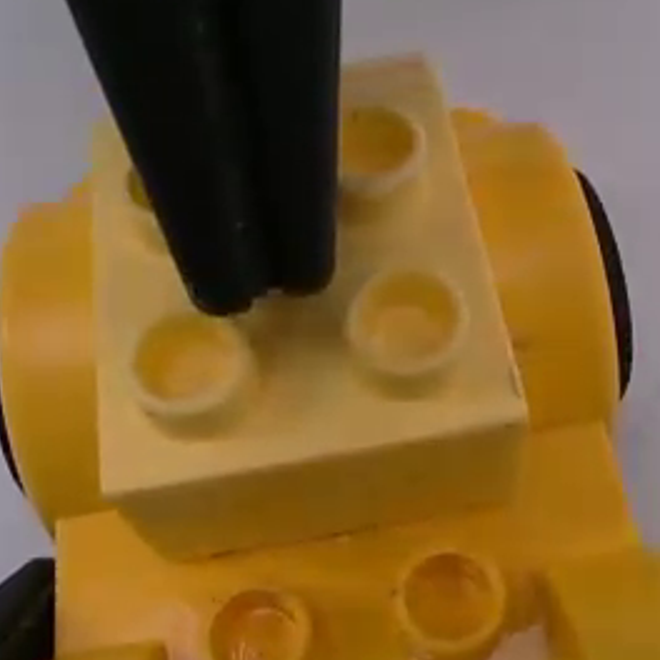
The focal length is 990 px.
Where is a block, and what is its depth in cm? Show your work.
Position in the image: (358, 406)
Edge pixels: (95, 355), (488, 270)
Apparent size = √((488 - 95)² + (355 - 270)²) = 402 px
Physical size ≈ 3.2 cm
Depth = focal length · physical size / apparent size = 990 · 3.2 / 402 = 7.9 cm
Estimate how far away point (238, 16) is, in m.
0.06
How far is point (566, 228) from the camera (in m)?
0.09
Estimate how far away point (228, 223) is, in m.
0.07
